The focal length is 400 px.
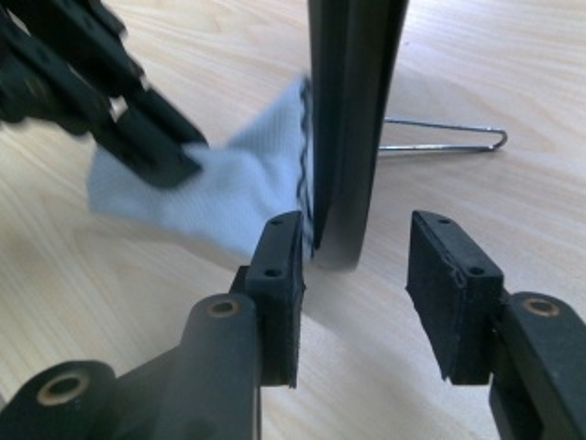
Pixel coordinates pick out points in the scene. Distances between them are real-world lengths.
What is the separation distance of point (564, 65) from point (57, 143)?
1.026 ft

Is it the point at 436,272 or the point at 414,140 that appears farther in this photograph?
the point at 414,140

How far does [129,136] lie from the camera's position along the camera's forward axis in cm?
16.6

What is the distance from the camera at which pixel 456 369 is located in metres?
0.077

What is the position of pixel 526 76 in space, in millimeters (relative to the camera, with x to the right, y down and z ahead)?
(129, -79, 209)

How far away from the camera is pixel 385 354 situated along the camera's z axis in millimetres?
153

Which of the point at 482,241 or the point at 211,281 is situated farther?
the point at 211,281

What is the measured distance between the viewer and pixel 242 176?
7.13 inches

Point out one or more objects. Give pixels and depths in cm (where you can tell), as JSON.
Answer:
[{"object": "plate", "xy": [350, 129]}, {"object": "thin wire stand", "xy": [445, 149]}, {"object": "cloth", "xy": [237, 187], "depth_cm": 18.2}]

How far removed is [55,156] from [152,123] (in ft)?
0.435

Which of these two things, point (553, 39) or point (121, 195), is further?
point (553, 39)

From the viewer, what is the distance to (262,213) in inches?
6.98

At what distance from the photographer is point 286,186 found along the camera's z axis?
0.178m

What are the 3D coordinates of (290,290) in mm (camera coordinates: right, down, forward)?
(0, 13, 75)

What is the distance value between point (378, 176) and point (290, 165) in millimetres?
47

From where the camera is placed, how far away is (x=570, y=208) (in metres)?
0.165

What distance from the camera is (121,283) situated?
0.659 feet

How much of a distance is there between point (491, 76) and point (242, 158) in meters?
0.148
